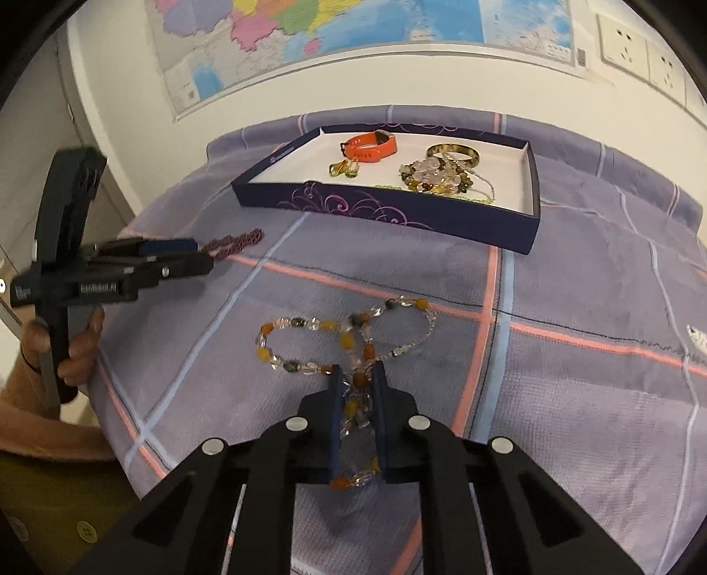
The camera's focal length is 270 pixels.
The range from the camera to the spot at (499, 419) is 10.2 centimetres.
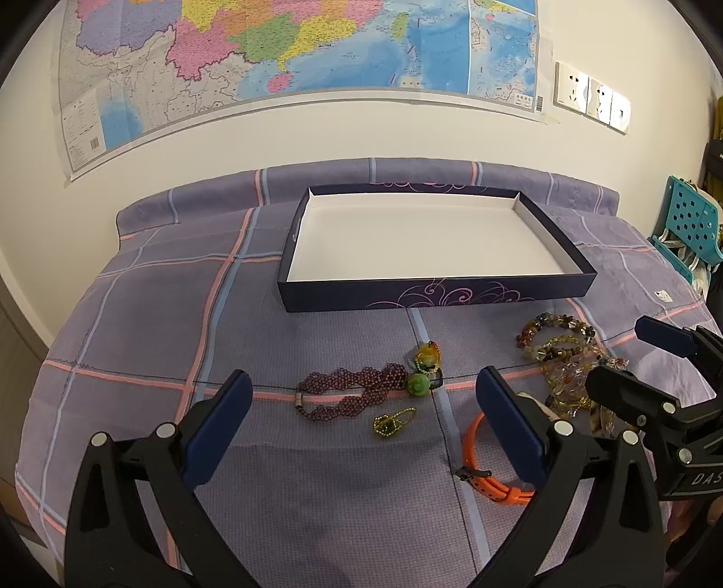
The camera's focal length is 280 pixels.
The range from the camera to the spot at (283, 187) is 38.2 centimetres.
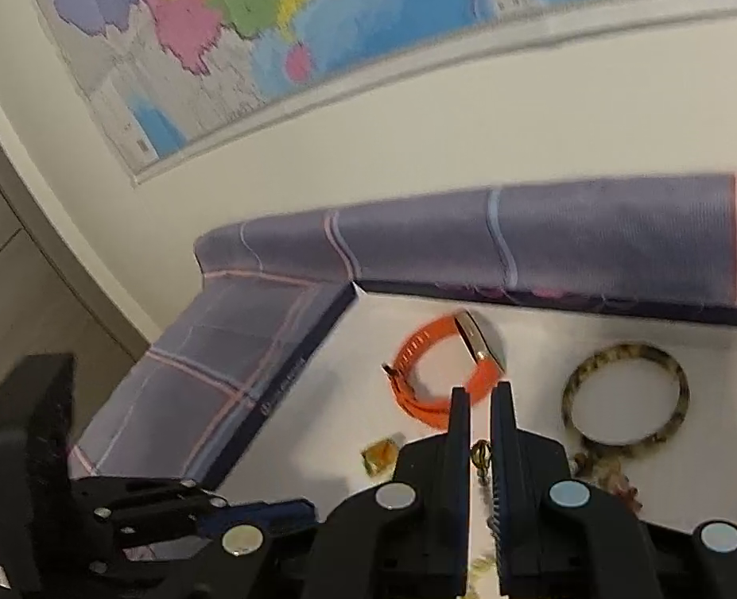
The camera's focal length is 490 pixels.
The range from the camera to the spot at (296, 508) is 22.8 centimetres.
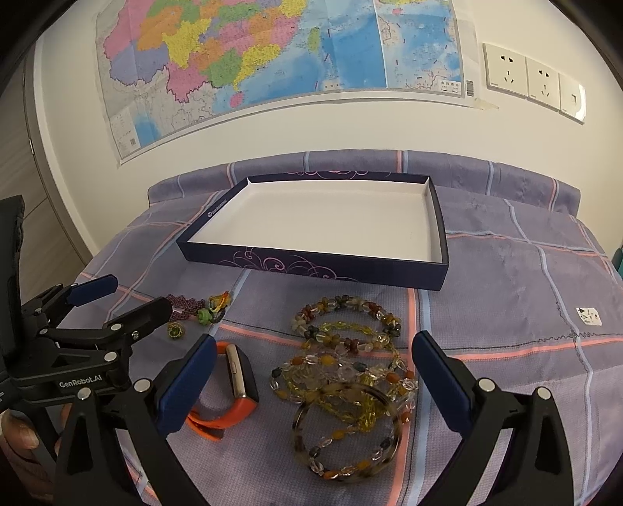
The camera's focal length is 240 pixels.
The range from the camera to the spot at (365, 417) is 11.4 centimetres.
